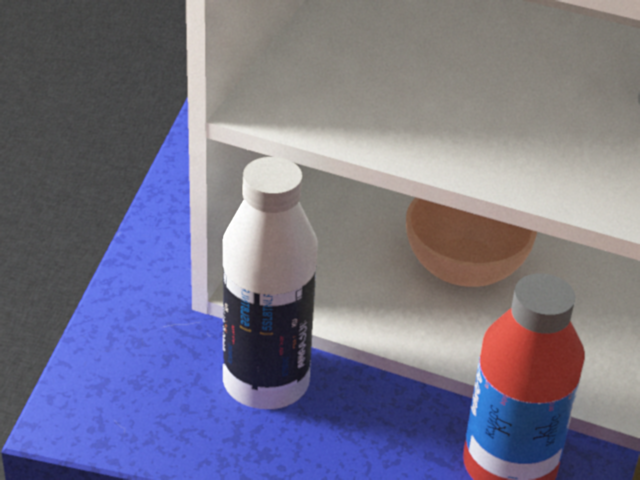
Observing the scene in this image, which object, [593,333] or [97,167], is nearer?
[593,333]

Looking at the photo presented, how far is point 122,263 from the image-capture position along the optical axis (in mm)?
885

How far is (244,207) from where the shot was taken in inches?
28.64

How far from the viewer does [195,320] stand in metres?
0.85

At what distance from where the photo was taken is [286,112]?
77.0 centimetres

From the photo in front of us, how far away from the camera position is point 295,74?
0.80 m

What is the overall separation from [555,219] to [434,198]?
64 mm

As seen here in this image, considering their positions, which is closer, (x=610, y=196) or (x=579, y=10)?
(x=610, y=196)

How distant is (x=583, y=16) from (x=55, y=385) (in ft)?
1.27

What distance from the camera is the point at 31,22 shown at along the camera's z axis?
2.50 meters

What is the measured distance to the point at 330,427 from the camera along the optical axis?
788 mm

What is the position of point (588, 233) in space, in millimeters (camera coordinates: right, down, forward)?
(136, -3, 707)

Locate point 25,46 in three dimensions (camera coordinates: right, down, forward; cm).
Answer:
(-51.4, -33.7, 243.8)

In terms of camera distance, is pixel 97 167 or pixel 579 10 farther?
pixel 97 167

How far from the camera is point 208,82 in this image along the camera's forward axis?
746 millimetres

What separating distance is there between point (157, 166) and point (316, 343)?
0.20 m

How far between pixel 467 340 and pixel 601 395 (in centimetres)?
8.5
